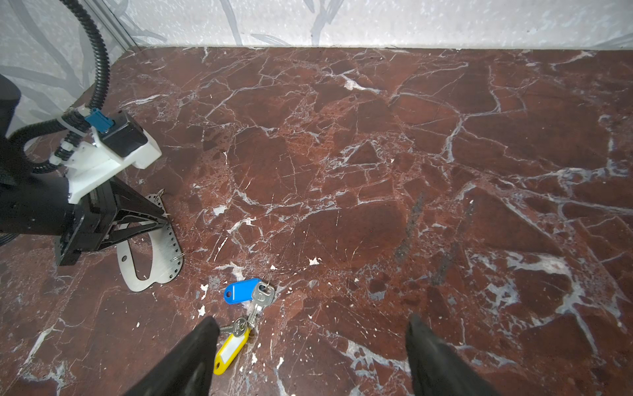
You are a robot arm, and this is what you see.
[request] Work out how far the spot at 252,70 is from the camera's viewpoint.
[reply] 46.7 centimeters
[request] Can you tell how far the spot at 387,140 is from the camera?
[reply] 32.2 centimeters
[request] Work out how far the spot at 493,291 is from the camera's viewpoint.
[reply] 21.7 centimeters
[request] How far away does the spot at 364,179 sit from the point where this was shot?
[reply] 30.0 centimeters
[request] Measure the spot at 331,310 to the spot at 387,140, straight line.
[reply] 22.7 centimeters
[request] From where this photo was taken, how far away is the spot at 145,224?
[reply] 32.0 centimeters
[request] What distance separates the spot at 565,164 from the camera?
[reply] 26.0 centimeters
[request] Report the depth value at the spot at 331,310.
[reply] 23.7 centimeters
